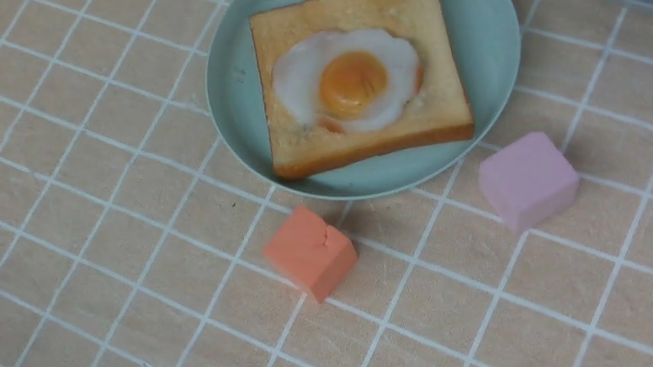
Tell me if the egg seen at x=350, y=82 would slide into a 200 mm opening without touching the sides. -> Yes
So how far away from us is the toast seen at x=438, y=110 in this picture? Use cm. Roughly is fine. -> Around 43 cm.
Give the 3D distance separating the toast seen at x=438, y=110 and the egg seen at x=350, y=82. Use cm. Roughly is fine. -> Close to 5 cm.
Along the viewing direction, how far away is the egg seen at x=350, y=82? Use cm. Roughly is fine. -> Estimated at 44 cm.
